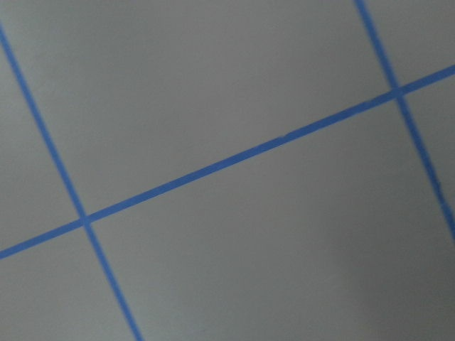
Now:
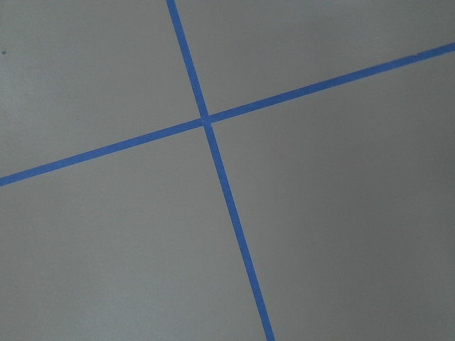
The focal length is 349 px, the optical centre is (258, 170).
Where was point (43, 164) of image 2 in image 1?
out of view
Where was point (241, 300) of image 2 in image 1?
out of view
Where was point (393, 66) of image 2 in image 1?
[261, 150]
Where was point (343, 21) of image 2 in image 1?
[205, 109]
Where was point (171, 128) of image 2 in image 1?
[55, 230]
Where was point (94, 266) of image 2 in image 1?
out of view
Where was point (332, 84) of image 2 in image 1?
[200, 175]
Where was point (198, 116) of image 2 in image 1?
[76, 218]
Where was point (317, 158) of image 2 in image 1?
[193, 249]
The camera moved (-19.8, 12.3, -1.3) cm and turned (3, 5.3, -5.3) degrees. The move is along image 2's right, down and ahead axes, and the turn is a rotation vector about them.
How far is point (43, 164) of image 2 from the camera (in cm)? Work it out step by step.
Same point in image 1: out of view, so can't triangulate
Estimated depth ≈ 42.0 cm
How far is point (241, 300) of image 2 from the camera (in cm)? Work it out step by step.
Same point in image 1: out of view, so can't triangulate
Estimated depth ≈ 42.1 cm
